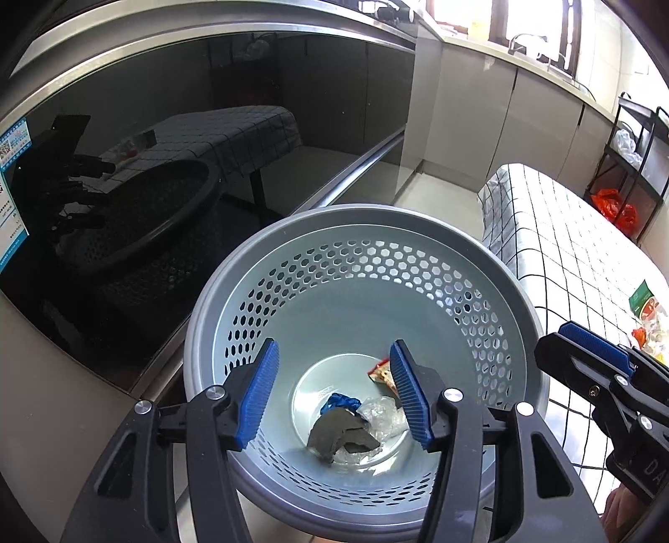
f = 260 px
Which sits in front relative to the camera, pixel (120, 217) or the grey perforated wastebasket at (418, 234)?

pixel (120, 217)

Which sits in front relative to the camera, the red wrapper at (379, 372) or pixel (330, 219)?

pixel (330, 219)

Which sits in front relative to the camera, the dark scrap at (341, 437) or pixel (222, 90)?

pixel (222, 90)

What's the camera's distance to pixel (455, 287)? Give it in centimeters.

24.6

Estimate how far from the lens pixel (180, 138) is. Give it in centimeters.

15.4

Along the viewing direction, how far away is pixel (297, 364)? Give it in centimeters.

34.3

